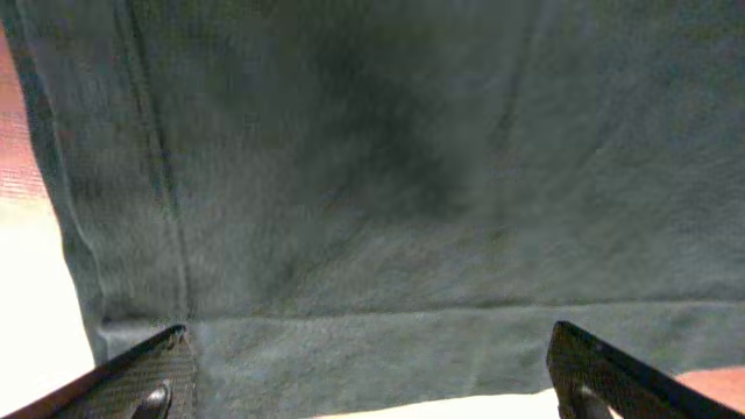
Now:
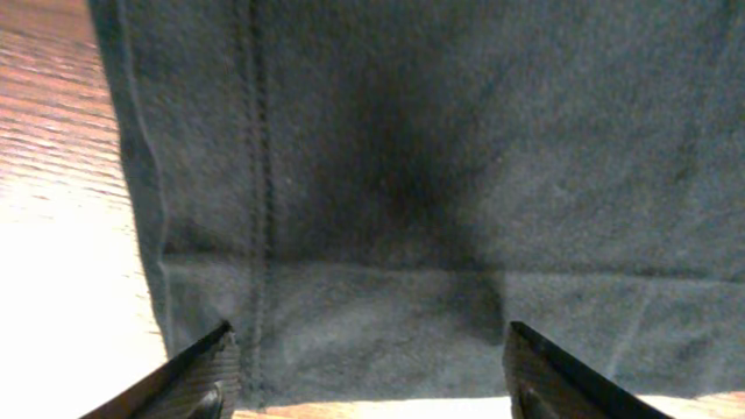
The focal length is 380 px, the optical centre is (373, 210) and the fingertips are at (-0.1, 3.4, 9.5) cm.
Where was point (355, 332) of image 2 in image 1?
[267, 367]
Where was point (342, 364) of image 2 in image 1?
[260, 394]
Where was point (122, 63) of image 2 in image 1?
[62, 190]
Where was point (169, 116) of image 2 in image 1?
[101, 223]
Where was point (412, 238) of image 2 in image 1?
[301, 294]
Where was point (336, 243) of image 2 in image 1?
[243, 302]
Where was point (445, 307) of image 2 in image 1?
[336, 343]
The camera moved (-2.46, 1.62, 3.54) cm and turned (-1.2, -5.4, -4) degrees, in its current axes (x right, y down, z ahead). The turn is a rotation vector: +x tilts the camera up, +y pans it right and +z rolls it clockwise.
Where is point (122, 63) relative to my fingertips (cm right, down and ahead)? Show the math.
Same point in image 1: (62, 190)
Lens distortion: small
Corrected for the turn = (62, 190) rotated by (1.2, 5.4, 4) degrees = (119, 165)
Parallax in y = 165 - 63 = 102 px
Pixels from centre = 165 - 210 = -45 px
Depth = (focal length · move down - pixels from centre · move ahead) / parallax = (380 · 1.62 - (-45) · 3.54) / 102 = (615.6 - (-159.3)) / 102 = 774.9 / 102 = 7.6 cm
Right of the camera = (x - centre x) · depth / focal length = (122 - 373) · 7.6 / 380 = -5.0 cm
Down from the camera = (y - centre y) · depth / focal length = (63 - 210) · 7.6 / 380 = -2.9 cm
Offset = (right, down, depth) - fingertips = (-5.0, -2.9, 7.6) - (-0.1, 3.4, 9.5) = (-4.9, -6.3, -1.9) cm
Would the fingertips close on that exact spot? no
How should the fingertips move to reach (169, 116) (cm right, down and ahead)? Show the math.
Same point in image 1: (101, 223)
Lens distortion: small
Corrected for the turn = (101, 223) rotated by (1.2, 5.4, 4) degrees = (152, 198)
Parallax in y = 198 - 116 = 82 px
Pixels from centre = 198 - 210 = -12 px
Depth = (focal length · move down - pixels from centre · move ahead) / parallax = (380 · 1.62 - (-12) · 3.54) / 82 = (615.6 - (-42.48)) / 82 = 658.08 / 82 = 8.0 cm
Right of the camera = (x - centre x) · depth / focal length = (169 - 373) · 8.0 / 380 = -4.3 cm
Down from the camera = (y - centre y) · depth / focal length = (116 - 210) · 8.0 / 380 = -2.0 cm
Offset = (right, down, depth) - fingertips = (-4.3, -2.0, 8.0) - (-0.1, 3.4, 9.5) = (-4.2, -5.4, -1.5) cm
Would the fingertips close on that exact spot? no
